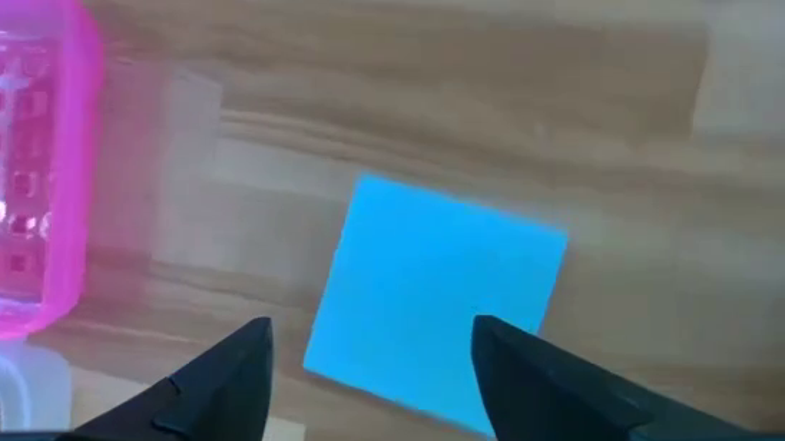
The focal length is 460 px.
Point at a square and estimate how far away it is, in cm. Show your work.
Position in the image: (443, 261)
Edges: (399, 402), (465, 204)
Apparent span = sqrt((465 - 399)^2 + (402 - 204)^2) = 209 px
Physical span: about 7.7 cm
Depth = focal length * physical span / apparent span = 460 * 7.7 / 209 = 16.9 cm
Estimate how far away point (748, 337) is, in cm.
15.8
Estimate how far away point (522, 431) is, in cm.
8.3
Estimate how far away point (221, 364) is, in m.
0.08
